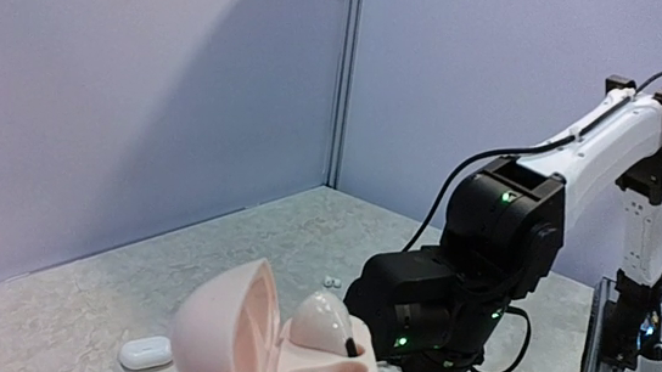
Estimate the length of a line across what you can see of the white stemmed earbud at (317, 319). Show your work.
Actual span ≈ 1.2 cm
Endpoints: (295, 314), (350, 327)
Span in pixels = √((350 − 295)² + (327 − 314)²) = 57 px
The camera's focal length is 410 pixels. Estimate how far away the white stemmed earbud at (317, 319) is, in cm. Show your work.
Depth = focal length × actual span ÷ span in pixels = 410 × 1.2 ÷ 57 = 8.6 cm
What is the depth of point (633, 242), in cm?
43.2
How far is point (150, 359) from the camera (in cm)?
41.1
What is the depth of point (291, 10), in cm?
84.0
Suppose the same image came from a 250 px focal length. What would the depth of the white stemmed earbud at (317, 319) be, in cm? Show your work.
Depth = focal length × actual span ÷ span in pixels = 250 × 1.2 ÷ 57 = 5.3 cm
